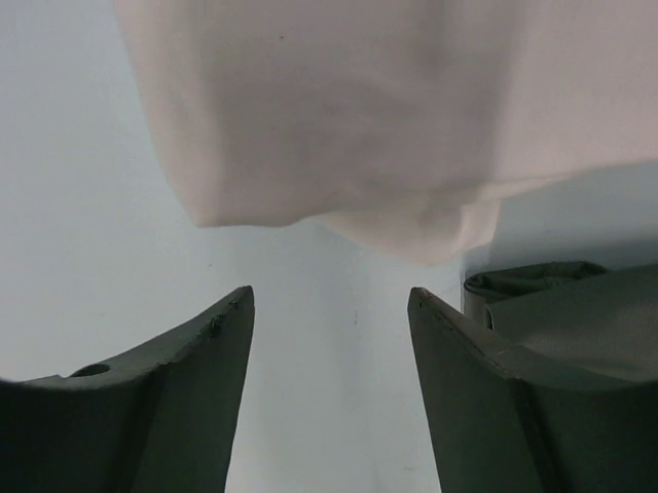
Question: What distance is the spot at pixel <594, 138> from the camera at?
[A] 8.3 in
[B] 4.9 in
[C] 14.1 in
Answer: B

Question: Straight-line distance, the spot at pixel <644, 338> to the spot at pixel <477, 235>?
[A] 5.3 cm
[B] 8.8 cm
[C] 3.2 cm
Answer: B

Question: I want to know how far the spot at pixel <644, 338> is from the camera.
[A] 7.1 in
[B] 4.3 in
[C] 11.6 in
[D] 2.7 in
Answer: A

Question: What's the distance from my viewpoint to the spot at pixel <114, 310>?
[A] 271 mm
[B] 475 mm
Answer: A

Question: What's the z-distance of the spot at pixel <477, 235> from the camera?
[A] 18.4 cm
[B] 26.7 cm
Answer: A

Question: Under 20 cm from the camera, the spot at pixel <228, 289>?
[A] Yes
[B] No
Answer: B

